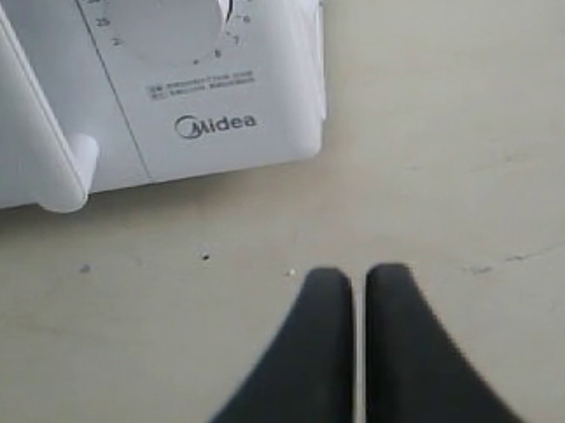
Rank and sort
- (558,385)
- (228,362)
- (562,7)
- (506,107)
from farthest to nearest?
(562,7) → (506,107) → (228,362) → (558,385)

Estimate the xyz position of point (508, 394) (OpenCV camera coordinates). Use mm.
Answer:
(80, 64, 311)

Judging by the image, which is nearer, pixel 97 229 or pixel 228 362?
pixel 228 362

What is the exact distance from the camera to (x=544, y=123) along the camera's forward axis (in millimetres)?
411

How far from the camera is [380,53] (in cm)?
48.8

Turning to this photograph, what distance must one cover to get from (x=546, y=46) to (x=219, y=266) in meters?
0.216

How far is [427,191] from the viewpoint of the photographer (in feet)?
1.295

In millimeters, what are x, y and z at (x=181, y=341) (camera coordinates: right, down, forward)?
(-40, 52, 365)

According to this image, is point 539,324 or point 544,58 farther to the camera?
point 544,58

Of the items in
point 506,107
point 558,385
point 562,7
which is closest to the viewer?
point 558,385

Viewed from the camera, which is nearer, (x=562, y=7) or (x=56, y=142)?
(x=56, y=142)

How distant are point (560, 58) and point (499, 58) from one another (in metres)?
0.033

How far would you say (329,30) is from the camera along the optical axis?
51.8 cm

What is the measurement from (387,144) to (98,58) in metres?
0.147

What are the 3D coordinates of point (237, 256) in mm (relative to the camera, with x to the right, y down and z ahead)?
(-20, 19, 394)

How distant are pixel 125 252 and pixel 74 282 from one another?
0.082 ft

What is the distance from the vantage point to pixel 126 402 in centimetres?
34.9

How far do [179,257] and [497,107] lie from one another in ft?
0.569

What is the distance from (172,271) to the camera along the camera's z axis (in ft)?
1.298

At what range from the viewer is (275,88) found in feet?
1.217

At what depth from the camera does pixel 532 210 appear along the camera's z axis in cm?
37.1

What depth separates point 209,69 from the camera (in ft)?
1.190

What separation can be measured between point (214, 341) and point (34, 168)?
0.336ft
